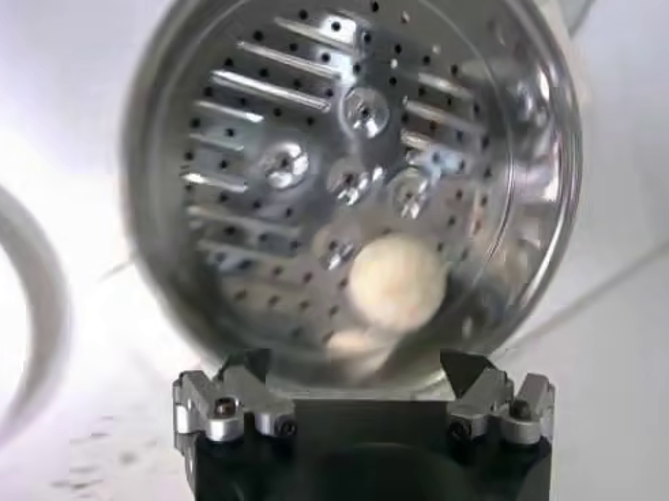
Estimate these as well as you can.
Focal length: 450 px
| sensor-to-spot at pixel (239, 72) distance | 0.315 m |
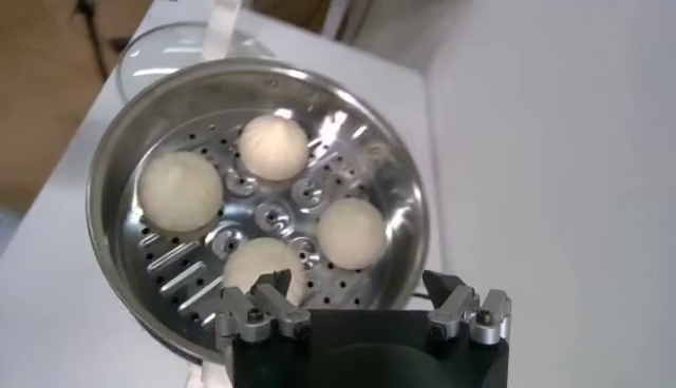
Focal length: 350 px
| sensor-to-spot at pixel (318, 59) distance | 0.731 m |
